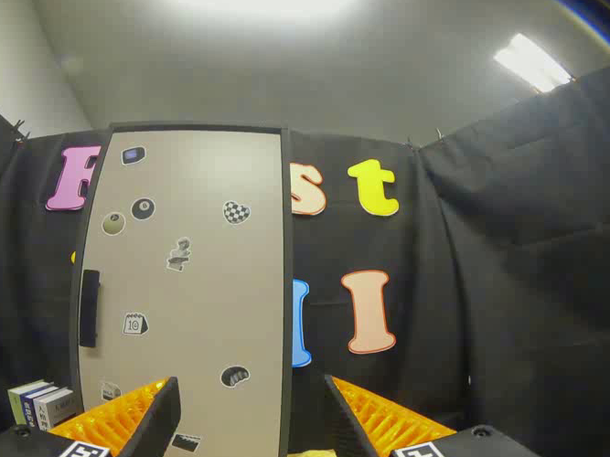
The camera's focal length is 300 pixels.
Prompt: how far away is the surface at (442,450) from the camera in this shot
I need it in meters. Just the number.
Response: 0.062

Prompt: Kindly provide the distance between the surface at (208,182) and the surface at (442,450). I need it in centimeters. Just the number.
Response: 54.4

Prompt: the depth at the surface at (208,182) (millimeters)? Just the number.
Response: 525

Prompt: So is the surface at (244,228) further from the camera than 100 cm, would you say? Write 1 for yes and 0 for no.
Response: 0

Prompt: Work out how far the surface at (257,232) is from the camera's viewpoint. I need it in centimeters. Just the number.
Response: 51.2

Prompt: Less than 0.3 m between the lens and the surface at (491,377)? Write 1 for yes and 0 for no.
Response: 0

